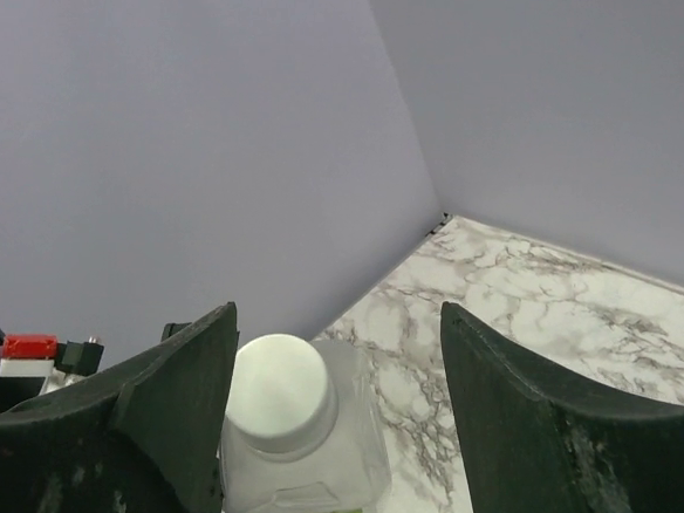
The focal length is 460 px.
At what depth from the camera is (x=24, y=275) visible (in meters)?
0.57

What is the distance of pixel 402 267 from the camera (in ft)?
2.88

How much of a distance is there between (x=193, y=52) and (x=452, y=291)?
0.54 m

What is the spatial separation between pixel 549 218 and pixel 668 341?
0.847 feet

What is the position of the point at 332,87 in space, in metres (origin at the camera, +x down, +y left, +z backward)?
(-0.273, 0.016, -0.740)

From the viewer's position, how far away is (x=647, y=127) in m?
0.53

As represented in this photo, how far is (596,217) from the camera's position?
67.4cm

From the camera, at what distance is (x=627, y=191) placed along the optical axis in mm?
605

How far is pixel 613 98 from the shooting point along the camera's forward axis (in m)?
0.54

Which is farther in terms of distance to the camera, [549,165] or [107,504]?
[549,165]

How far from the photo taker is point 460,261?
0.83 meters

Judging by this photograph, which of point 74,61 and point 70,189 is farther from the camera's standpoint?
point 70,189

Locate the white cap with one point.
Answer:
[278, 392]

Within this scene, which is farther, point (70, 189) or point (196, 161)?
point (196, 161)

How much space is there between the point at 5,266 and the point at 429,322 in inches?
23.25

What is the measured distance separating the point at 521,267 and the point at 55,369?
709mm

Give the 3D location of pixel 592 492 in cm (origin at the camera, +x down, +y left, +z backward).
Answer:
(2.9, -3.1, -5.6)

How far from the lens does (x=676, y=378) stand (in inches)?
21.16
